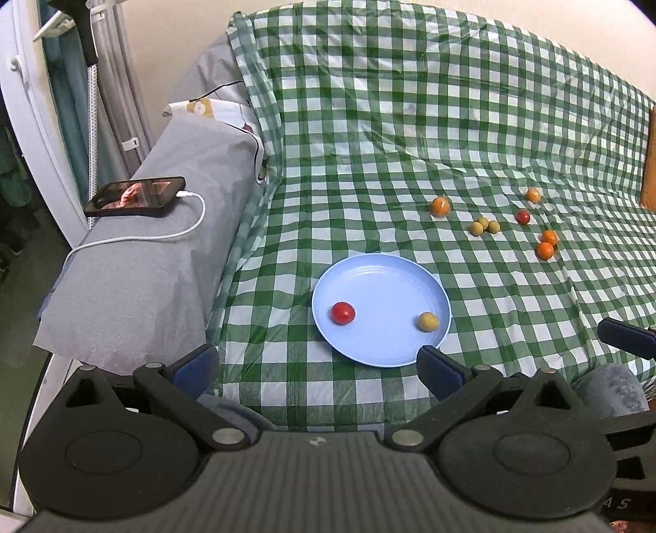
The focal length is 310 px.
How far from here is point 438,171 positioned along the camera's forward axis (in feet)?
2.137

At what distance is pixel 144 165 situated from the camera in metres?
0.426

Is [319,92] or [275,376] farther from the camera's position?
[319,92]

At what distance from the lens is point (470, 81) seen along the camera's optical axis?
0.580m

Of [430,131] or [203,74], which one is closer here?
[203,74]

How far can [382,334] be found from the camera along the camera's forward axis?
396mm

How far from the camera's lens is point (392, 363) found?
1.181 feet

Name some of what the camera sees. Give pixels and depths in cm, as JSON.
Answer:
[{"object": "yellow-green fruit", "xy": [427, 321], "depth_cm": 38.6}, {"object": "light blue plate", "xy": [381, 283], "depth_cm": 45.4}, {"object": "phone", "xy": [135, 197], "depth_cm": 34.8}, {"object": "grey covered armrest", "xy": [164, 267], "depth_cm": 31.3}, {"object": "red fruit", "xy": [343, 313], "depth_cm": 39.8}]

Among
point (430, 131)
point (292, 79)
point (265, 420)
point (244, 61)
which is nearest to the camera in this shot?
point (265, 420)

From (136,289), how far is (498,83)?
0.874 m

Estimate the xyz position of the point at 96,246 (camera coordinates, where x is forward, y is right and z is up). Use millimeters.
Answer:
(294, -267, 31)

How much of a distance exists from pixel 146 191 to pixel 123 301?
6.68 inches

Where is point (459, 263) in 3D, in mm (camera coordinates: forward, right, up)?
(487, 244, 16)

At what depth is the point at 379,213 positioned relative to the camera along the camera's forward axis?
1.900ft

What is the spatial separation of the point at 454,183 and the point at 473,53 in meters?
0.357

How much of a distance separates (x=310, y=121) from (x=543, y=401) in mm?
709

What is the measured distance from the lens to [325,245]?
0.512m

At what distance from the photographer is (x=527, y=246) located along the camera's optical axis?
507 millimetres
